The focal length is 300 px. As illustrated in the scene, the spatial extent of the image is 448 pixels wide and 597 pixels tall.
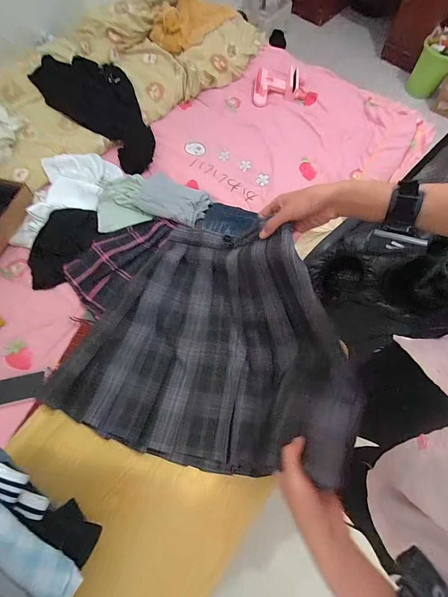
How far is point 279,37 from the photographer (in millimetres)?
2230

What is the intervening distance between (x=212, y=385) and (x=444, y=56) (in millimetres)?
2449

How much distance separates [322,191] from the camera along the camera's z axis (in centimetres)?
41.7

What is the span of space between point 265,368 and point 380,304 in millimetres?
617

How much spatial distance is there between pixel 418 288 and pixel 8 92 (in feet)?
5.074

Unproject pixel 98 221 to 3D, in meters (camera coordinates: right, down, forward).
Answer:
(-0.429, -0.263, 1.025)

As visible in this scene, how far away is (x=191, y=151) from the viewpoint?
117.5 centimetres

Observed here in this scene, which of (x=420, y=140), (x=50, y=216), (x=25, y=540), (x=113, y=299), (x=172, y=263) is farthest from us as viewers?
(x=420, y=140)

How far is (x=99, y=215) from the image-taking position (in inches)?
40.15

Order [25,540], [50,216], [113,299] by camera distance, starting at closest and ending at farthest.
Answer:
1. [25,540]
2. [113,299]
3. [50,216]

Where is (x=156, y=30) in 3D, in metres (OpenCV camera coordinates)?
(-0.279, -1.111, 1.248)

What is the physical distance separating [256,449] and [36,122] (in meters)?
1.309

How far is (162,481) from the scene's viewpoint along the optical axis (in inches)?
19.67

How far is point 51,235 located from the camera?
0.975 m

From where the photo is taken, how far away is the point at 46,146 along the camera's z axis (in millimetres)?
1062

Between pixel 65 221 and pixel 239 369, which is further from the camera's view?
pixel 65 221

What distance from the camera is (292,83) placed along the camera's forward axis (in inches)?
48.75

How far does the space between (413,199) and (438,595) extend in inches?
16.16

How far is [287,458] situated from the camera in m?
0.351

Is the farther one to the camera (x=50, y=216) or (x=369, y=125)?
(x=369, y=125)

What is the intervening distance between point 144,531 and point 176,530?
2.00 inches

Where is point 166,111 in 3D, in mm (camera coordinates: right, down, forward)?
(-234, -762, 1227)

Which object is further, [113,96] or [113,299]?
[113,96]
